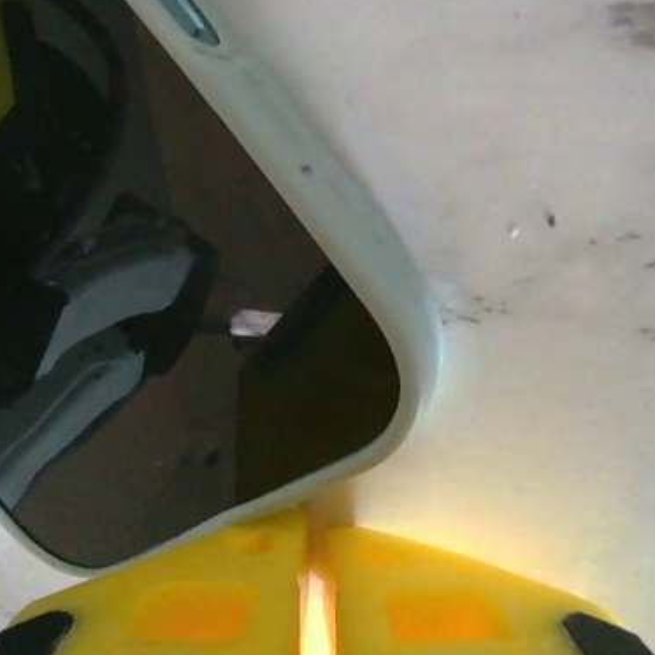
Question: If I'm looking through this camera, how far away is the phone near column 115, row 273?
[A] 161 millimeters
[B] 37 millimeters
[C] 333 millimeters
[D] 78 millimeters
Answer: D

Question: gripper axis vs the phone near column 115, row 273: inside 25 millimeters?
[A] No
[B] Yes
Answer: A

